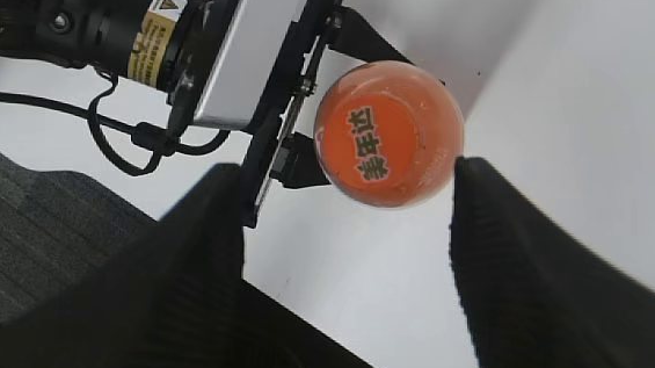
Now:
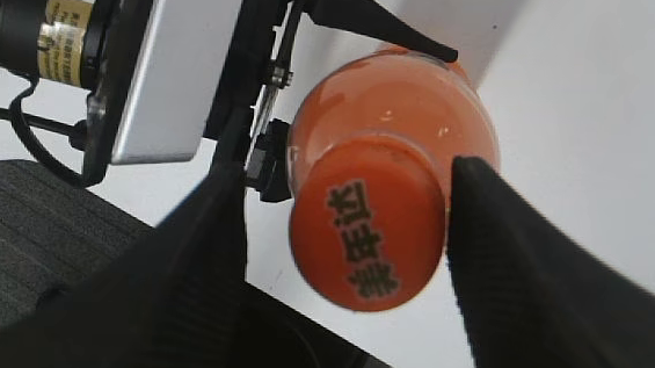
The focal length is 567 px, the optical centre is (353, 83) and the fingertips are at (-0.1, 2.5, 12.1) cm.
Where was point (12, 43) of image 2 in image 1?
[113, 46]
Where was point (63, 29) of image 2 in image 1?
[152, 38]
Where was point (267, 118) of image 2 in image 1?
[292, 125]
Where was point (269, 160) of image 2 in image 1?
[292, 156]
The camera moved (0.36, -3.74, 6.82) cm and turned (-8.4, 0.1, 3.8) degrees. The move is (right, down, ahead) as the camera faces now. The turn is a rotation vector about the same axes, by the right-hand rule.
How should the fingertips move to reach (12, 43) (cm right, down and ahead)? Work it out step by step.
Match in image 1: (113, 46)
Lens distortion: small
With the camera's turn undone = (113, 46) rotated by (8.4, -0.1, -3.8) degrees = (103, -22)
Parallax in x = 103 - 12 = 91 px
Pixels from centre = 103 - 353 = -250 px
Depth = (focal length · move right - pixels from centre · move ahead) / parallax = (567 · 0.36 - (-250) · 6.82) / 91 = (204.12 - (-1705)) / 91 = 1909.12 / 91 = 21.0 cm
Right of the camera ≈ -12.5 cm
Down from the camera ≈ -1.5 cm
Offset = (right, down, depth) - fingertips = (-12.5, -1.5, 21.0) - (-0.1, 2.5, 12.1) = (-12.4, -4.0, 8.9) cm
Between the fingers? no
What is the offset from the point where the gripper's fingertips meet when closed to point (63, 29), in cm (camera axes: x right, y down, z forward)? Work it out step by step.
Match in image 1: (152, 38)
Lens distortion: small
With the camera's turn undone = (152, 38) rotated by (8.4, -0.1, -3.8) degrees = (141, -33)
Parallax in x = 141 - 63 = 78 px
Pixels from centre = 141 - 353 = -212 px
Depth = (focal length · move right - pixels from centre · move ahead) / parallax = (567 · 0.36 - (-212) · 6.82) / 78 = (204.12 - (-1445.84)) / 78 = 1649.96 / 78 = 21.2 cm
Right of the camera = (x - centre x) · depth / focal length = (63 - 353) · 21.2 / 567 = -10.8 cm
Down from the camera = (y - centre y) · depth / focal length = (29 - 83) · 21.2 / 567 = -2.0 cm
Offset = (right, down, depth) - fingertips = (-10.8, -2.0, 21.2) - (-0.1, 2.5, 12.1) = (-10.7, -4.5, 9.1) cm
Between the fingers? no
